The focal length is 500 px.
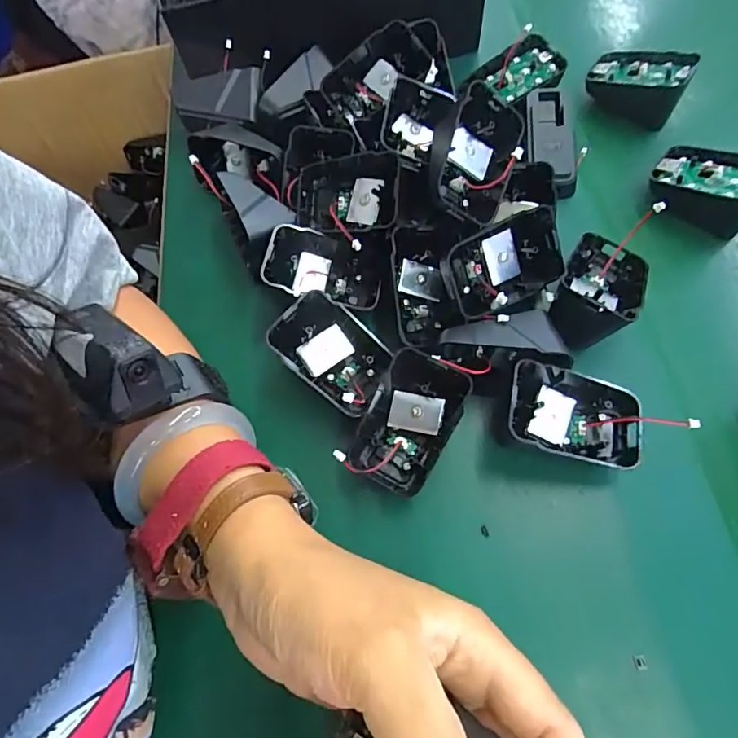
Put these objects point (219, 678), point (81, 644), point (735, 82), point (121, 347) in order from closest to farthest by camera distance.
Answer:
1. point (81, 644)
2. point (121, 347)
3. point (219, 678)
4. point (735, 82)

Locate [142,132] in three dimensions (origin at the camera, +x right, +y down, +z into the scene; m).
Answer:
(-0.294, -0.308, 0.651)

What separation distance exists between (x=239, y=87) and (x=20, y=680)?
36.8cm

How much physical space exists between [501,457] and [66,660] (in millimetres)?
211

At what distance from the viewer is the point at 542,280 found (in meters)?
0.284

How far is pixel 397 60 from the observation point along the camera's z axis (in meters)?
0.333

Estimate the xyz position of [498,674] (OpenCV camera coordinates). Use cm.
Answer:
(4.2, 9.8, 16.1)

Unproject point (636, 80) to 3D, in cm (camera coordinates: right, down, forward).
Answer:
(19.4, -20.9, 36.3)

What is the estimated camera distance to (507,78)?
1.159 ft

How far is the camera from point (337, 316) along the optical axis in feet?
0.923

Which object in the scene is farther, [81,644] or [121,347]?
[121,347]

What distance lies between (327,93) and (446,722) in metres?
0.356

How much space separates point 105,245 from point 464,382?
0.186 meters

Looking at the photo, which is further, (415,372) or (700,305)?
(700,305)

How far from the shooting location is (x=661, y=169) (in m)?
0.334

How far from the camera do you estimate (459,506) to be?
0.280 meters

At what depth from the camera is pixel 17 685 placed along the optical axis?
5.48 inches

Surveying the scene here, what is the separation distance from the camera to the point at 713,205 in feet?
1.045

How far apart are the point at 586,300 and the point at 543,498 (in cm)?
11.0

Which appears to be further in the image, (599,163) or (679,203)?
(599,163)

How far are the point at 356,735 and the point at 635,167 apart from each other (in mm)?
383

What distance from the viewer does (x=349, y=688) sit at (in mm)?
136

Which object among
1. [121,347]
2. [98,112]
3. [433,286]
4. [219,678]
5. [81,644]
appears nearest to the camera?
[81,644]
